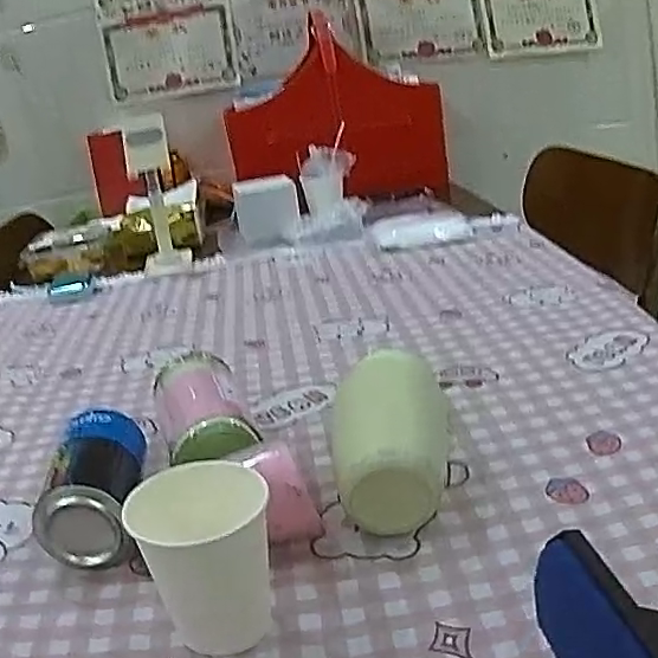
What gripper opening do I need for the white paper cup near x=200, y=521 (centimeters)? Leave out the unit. 6.0
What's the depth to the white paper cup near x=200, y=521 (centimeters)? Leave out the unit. 35.0
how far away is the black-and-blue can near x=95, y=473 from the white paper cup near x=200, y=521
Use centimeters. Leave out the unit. 12.2
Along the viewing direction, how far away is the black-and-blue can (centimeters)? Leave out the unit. 44.7
